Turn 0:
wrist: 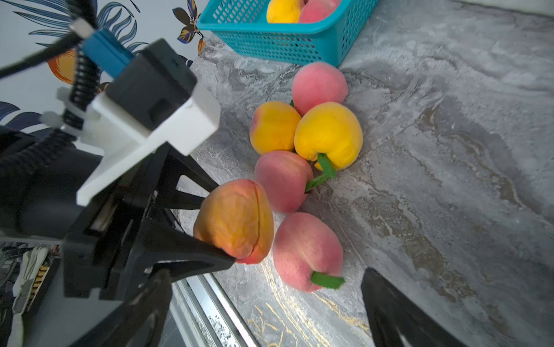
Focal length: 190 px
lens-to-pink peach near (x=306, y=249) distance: 17.5 centimeters
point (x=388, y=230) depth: 21.8 centimeters
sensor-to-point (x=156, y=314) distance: 8.3 centimeters
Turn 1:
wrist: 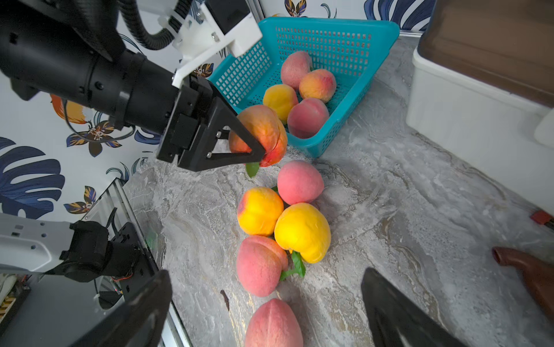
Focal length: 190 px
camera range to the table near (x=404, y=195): 29.9 centimeters
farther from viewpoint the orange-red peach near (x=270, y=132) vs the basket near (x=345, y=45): the basket
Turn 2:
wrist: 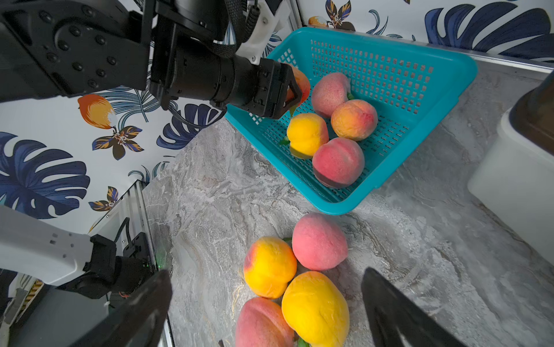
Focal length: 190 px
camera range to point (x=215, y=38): 20.2 centimeters
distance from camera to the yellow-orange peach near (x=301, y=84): 32.3 centimeters
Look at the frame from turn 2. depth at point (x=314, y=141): 33.4 centimeters
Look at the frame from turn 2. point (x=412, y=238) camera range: 27.0 centimeters
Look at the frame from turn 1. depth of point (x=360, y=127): 37.8 centimeters
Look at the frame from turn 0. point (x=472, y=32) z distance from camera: 24.6 centimeters
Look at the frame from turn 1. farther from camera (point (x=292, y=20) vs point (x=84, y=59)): point (x=292, y=20)
